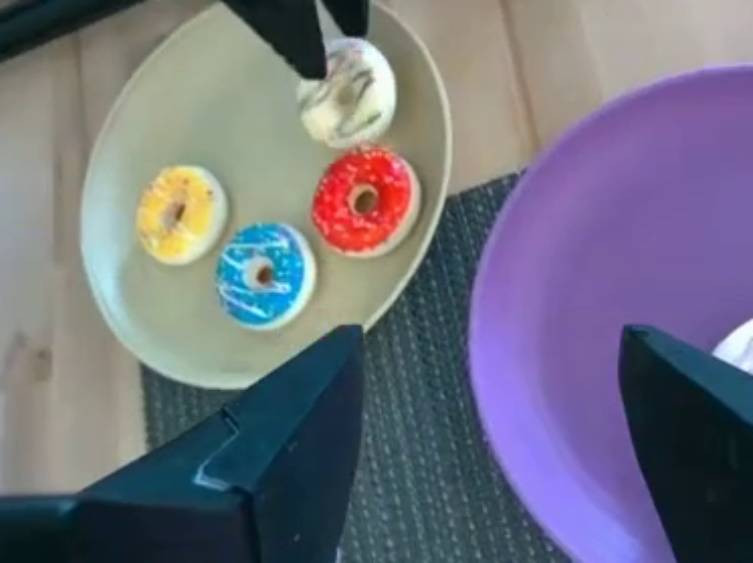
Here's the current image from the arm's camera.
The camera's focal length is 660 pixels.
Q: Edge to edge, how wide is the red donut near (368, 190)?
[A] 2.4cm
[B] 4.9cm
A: [B] 4.9cm
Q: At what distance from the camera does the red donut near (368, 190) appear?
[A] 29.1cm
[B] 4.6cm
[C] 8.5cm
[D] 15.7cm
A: [A] 29.1cm
